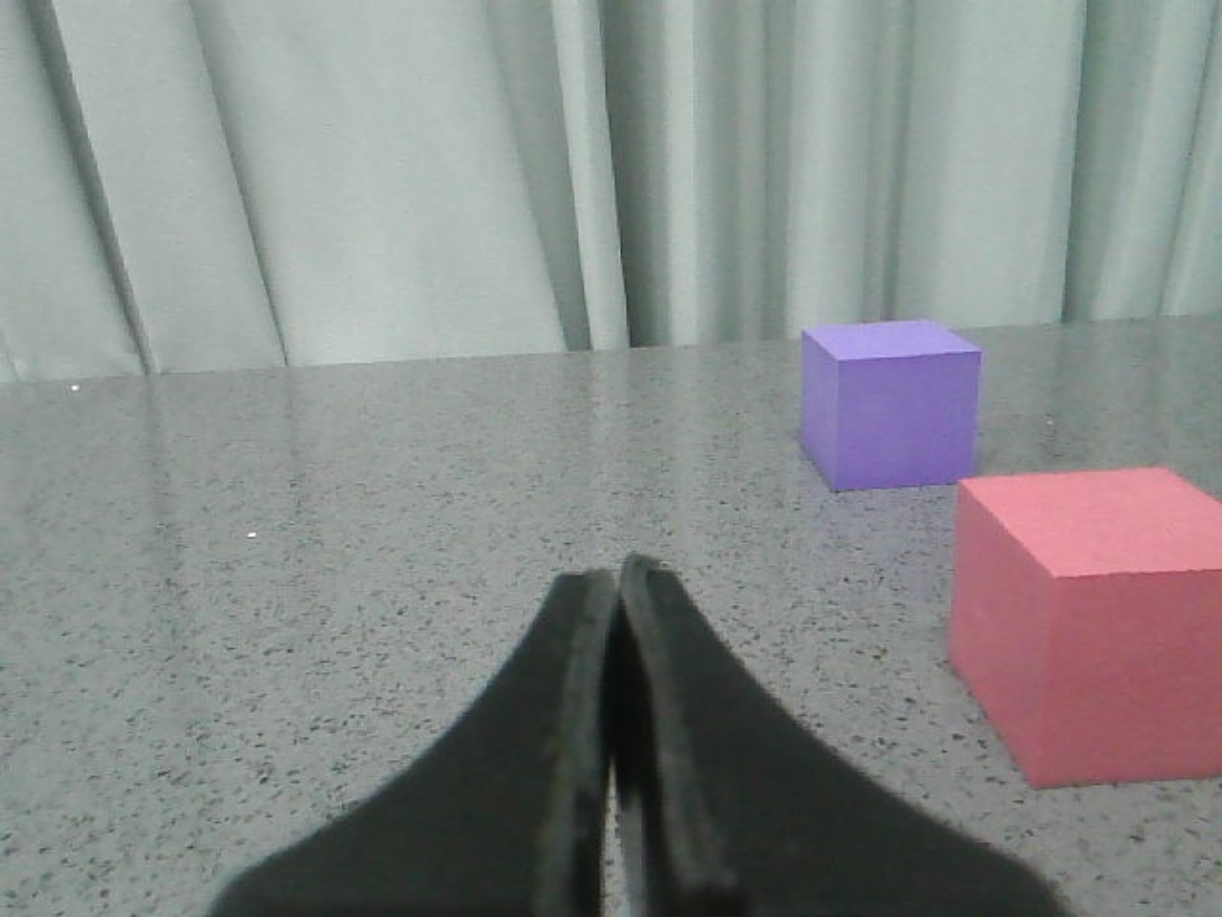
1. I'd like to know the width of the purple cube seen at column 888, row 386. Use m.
0.077
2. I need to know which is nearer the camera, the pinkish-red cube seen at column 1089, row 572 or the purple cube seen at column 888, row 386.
pinkish-red cube
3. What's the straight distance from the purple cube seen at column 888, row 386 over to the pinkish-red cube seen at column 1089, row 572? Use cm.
18.4
